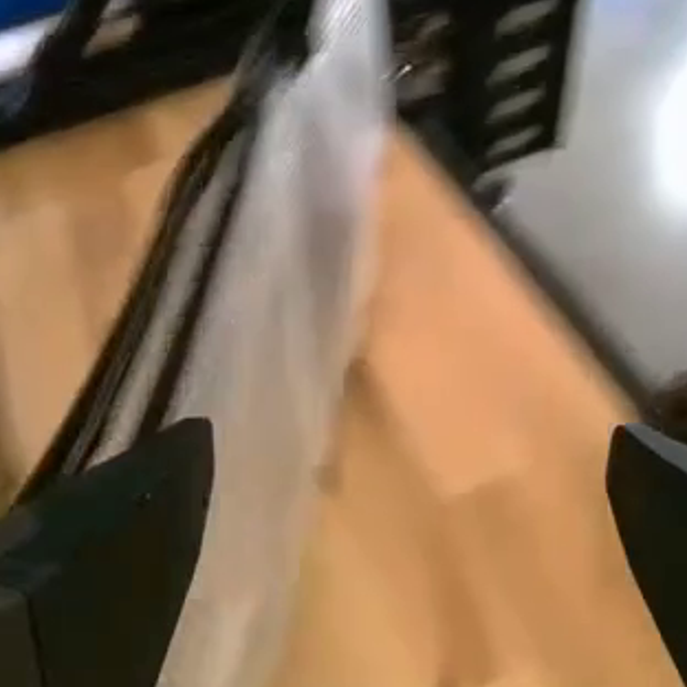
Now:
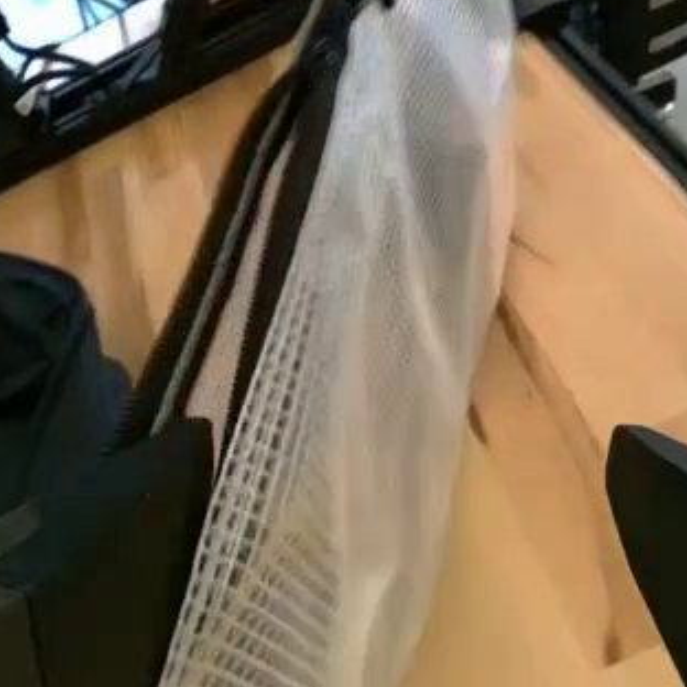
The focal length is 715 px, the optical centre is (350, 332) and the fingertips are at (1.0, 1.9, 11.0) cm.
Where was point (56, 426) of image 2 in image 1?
out of view
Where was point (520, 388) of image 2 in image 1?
[370, 440]
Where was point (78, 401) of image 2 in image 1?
out of view
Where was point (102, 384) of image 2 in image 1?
out of view
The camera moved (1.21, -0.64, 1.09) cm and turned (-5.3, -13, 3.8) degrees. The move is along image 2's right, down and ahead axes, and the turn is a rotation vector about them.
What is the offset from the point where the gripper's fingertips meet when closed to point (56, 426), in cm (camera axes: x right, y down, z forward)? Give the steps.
In image 1: out of view, so can't triangulate
Depth by eye ≈ 31.9 cm
Right of the camera = (x − centre x) × depth ÷ focal length = (56 − 350) × 31.9 ÷ 715 = -13.1 cm
Down from the camera = (y − centre y) × depth ÷ focal length = (426 − 332) × 31.9 ÷ 715 = 4.2 cm
Offset = (right, down, depth) − fingertips = (-13.1, 4.2, 31.9) − (1.0, 1.9, 11.0) = (-14.1, 2.3, 20.9) cm
If I closed now, would that point be between the fingertips? no
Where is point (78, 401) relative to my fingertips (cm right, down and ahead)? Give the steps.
In image 1: out of view, so can't triangulate
Depth by eye ≈ 32.3 cm
Right of the camera = (x − centre x) × depth ÷ focal length = (78 − 350) × 32.3 ÷ 715 = -12.3 cm
Down from the camera = (y − centre y) × depth ÷ focal length = (401 − 332) × 32.3 ÷ 715 = 3.1 cm
Offset = (right, down, depth) − fingertips = (-12.3, 3.1, 32.3) − (1.0, 1.9, 11.0) = (-13.3, 1.2, 21.3) cm
If I closed now, would that point be between the fingertips? no
